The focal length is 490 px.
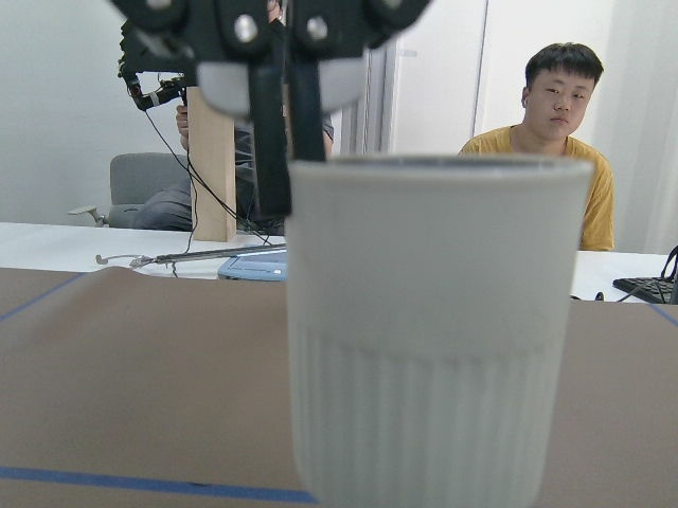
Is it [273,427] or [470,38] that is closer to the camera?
[273,427]

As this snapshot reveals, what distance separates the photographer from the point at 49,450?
0.342m

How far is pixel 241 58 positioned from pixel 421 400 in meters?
0.109

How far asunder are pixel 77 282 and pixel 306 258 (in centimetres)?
64.0

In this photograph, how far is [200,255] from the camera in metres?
1.072

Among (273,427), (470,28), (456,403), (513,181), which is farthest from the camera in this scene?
(470,28)

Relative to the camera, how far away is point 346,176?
122 millimetres

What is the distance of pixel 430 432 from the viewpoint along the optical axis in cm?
14.5

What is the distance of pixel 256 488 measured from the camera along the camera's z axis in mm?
316

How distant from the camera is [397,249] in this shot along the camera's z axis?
0.124 m

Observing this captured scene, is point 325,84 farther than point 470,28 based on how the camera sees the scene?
No

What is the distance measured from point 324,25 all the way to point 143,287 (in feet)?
1.972

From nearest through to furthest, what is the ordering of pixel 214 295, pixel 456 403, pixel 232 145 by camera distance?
pixel 456 403 → pixel 214 295 → pixel 232 145

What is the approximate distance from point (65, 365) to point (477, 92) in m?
2.353

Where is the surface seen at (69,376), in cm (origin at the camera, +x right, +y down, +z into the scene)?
(-24.2, 11.1, 43.8)

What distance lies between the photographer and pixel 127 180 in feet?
7.735

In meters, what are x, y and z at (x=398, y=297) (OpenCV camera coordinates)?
(0.015, 0.012, 0.127)

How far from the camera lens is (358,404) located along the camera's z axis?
0.151 meters

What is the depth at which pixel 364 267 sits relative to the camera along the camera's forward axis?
128mm

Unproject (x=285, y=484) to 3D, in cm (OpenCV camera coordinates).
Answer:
(-3.6, 15.2, 32.1)

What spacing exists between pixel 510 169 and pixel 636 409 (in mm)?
404

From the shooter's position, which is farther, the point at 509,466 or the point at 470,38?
the point at 470,38

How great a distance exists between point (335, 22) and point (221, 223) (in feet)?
3.950
